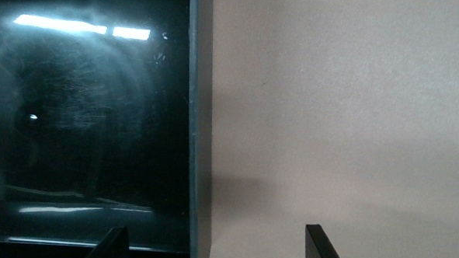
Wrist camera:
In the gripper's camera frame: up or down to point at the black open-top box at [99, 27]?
up
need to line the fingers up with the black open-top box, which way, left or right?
left
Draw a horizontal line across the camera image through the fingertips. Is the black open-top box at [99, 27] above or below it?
above
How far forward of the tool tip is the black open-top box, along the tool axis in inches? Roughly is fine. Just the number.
3
